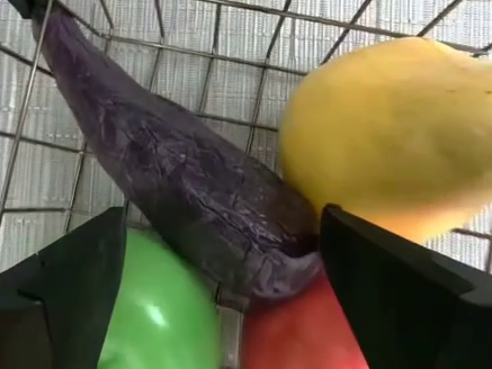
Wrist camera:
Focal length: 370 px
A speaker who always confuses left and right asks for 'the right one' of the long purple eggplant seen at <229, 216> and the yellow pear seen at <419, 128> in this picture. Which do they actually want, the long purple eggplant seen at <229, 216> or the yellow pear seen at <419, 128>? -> the long purple eggplant
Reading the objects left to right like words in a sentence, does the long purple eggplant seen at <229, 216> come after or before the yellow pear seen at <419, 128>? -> before
